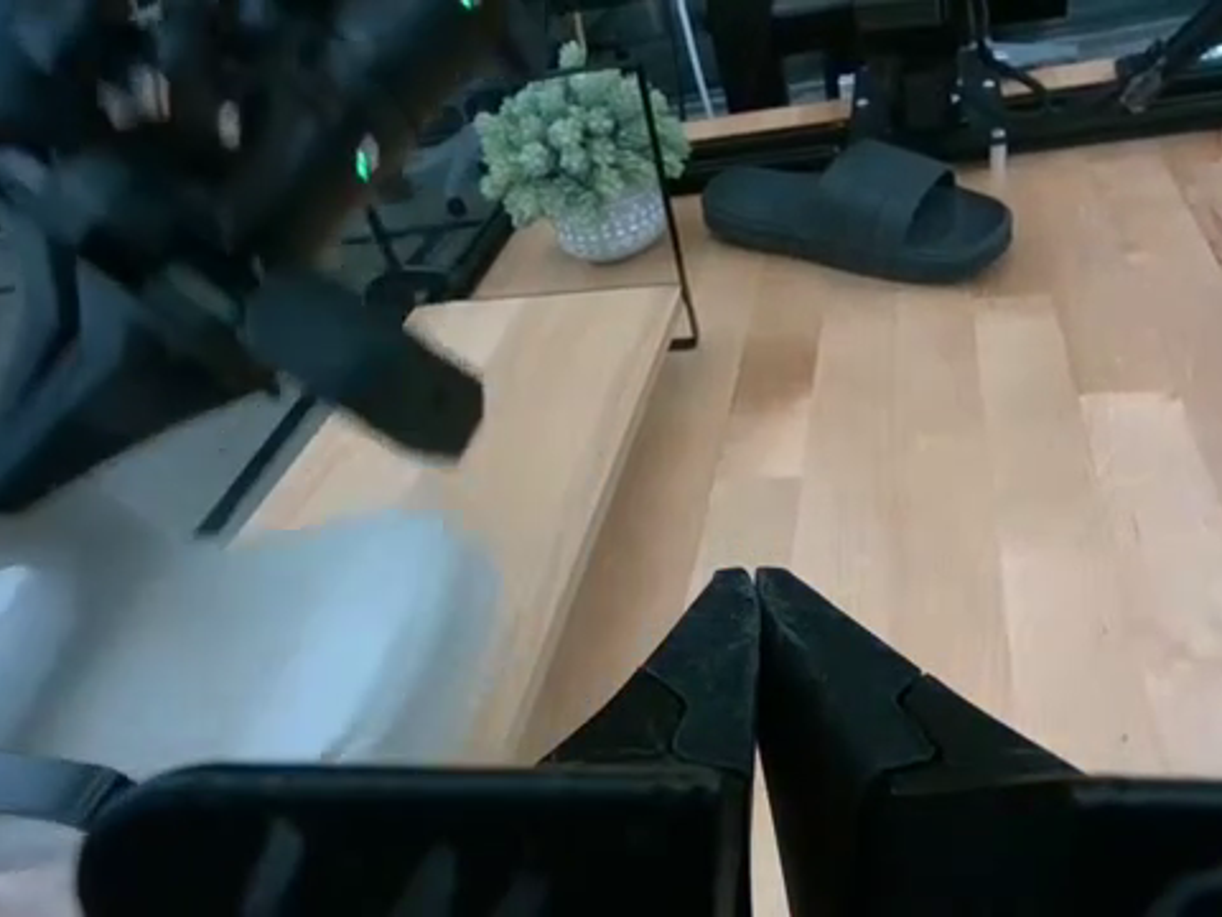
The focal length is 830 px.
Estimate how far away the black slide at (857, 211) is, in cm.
60.0
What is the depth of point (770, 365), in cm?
52.2
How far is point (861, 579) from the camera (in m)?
0.38
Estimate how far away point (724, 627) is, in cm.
8.4
